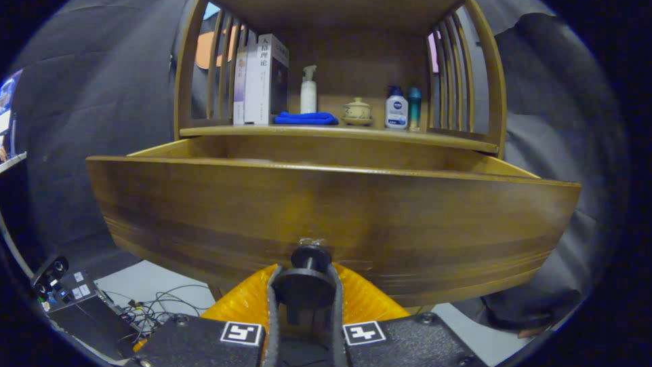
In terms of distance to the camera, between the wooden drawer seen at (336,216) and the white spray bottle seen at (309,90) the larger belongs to the white spray bottle.
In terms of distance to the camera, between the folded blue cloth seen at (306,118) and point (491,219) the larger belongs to the folded blue cloth seen at (306,118).
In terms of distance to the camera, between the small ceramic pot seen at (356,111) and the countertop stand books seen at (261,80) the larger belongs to the small ceramic pot.
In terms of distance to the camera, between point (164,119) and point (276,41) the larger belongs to point (164,119).
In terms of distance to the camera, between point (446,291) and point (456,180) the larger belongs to point (446,291).
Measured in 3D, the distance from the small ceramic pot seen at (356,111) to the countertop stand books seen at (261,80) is 0.251 m.
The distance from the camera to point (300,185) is 0.125 m.
